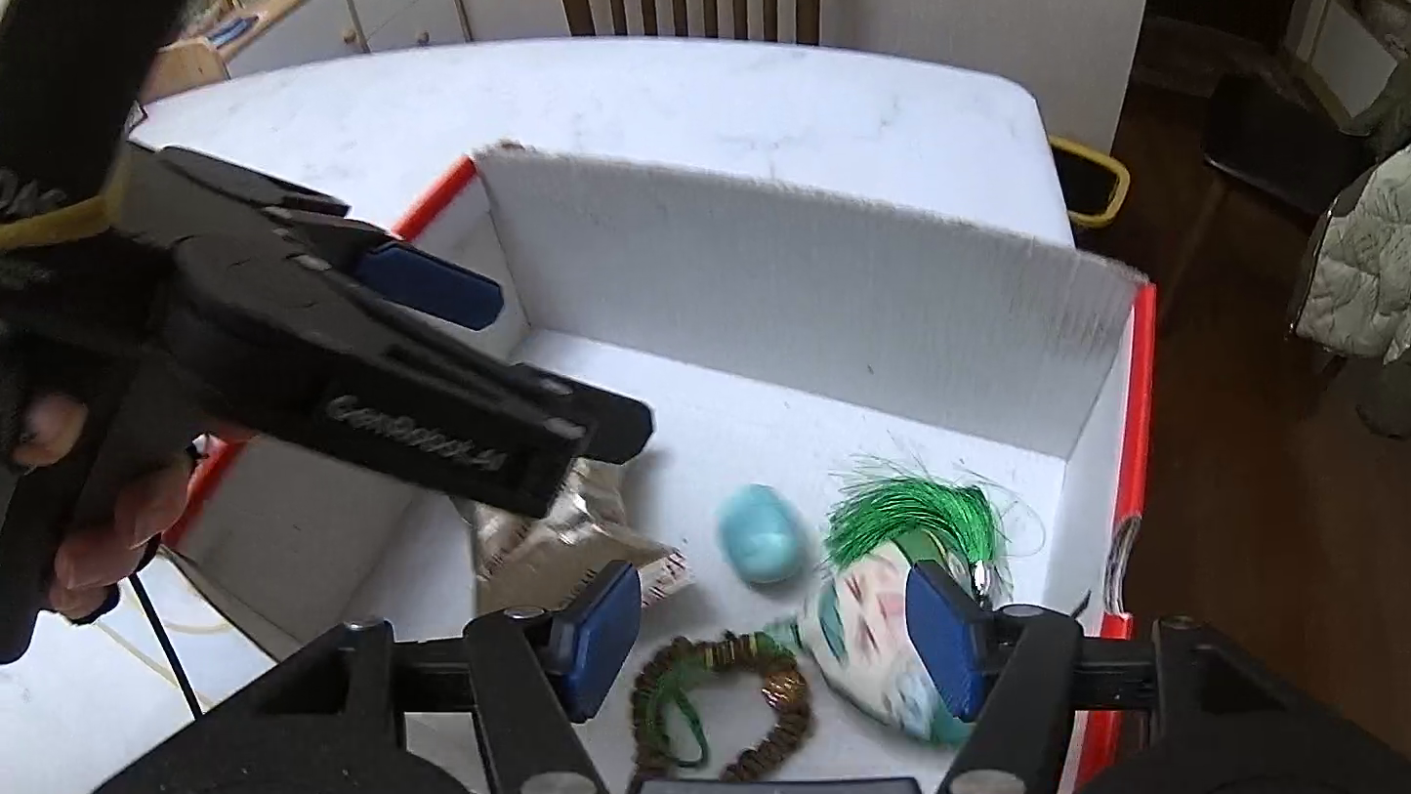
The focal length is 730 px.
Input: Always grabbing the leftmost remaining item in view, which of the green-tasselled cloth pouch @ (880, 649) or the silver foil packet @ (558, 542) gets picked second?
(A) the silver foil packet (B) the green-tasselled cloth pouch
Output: B
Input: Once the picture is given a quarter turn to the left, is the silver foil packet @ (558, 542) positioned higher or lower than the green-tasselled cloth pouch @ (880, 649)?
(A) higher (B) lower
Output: B
